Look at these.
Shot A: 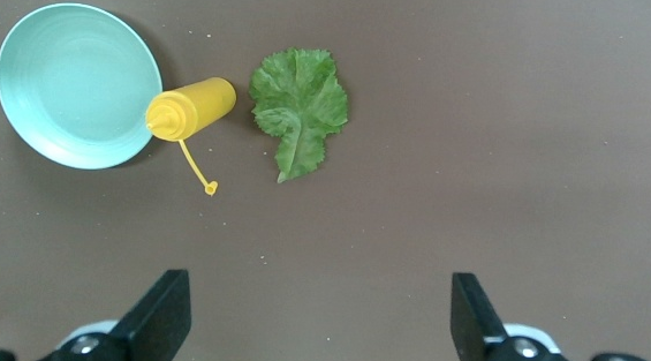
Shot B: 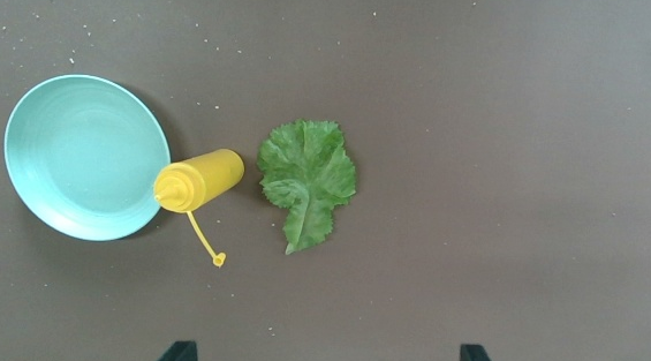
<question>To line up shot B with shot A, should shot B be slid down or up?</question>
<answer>up</answer>
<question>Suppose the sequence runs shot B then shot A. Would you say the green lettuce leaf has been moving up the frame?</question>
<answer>yes</answer>
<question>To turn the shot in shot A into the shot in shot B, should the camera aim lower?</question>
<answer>no</answer>
